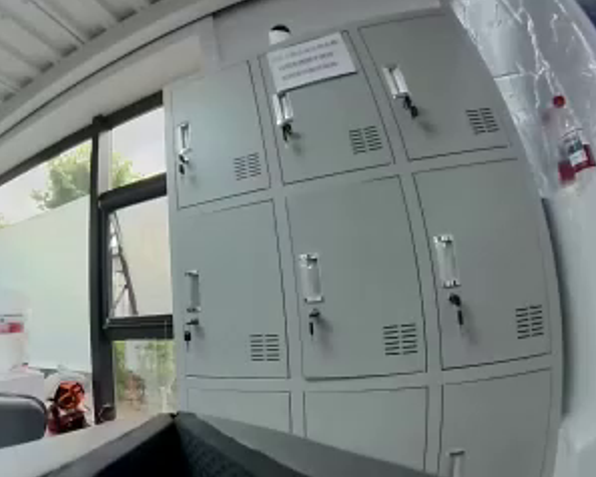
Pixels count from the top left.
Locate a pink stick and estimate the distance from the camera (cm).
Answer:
This image doesn't seem to have a pink stick in it.
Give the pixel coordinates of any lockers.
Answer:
(x=336, y=255)
